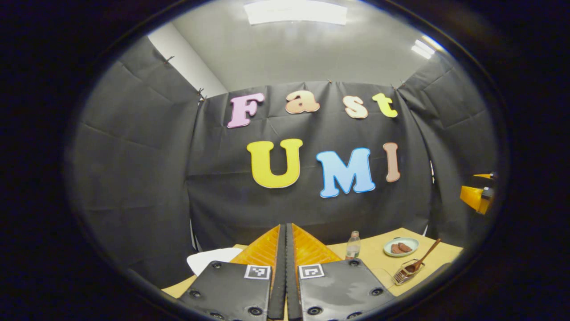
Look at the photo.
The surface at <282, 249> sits 3.6 inches from the camera.
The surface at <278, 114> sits 39.8 inches from the camera.
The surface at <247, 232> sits 32.3 inches from the camera.
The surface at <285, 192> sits 33.3 inches from the camera.
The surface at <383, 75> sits 60.6 inches from the camera.
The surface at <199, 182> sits 35.2 inches from the camera.
